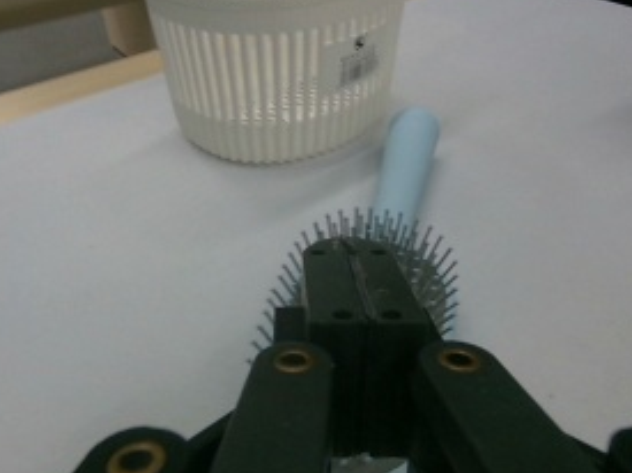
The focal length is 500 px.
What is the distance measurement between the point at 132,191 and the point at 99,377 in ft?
0.42

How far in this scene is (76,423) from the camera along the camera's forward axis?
0.19 metres

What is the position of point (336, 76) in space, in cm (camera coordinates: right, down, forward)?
(1.1, -8.8, 27.8)

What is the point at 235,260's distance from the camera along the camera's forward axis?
253 millimetres

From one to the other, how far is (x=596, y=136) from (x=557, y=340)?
0.632ft

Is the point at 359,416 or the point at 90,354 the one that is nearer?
the point at 359,416

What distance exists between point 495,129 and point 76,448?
31.4cm

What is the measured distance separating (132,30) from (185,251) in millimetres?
1892

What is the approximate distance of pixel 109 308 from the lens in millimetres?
227

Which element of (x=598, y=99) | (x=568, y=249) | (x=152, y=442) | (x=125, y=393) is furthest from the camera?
(x=598, y=99)

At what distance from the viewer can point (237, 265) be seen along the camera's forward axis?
9.84 inches

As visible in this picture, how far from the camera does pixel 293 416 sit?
0.06 meters

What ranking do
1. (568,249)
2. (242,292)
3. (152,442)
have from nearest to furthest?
(152,442) → (242,292) → (568,249)

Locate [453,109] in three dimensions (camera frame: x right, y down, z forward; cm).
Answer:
(10.2, -9.4, 37.3)

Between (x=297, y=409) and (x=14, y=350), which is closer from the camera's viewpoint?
(x=297, y=409)

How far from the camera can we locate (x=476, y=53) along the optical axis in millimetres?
444

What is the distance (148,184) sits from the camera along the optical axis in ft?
0.98

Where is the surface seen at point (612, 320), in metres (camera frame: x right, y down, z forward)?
(0.136, 0.039, 0.231)

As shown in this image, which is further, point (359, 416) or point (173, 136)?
point (173, 136)

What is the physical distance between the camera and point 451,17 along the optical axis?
1.662 feet

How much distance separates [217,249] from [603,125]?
288mm

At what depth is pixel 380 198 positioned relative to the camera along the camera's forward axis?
0.889 ft

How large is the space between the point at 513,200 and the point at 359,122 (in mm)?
104
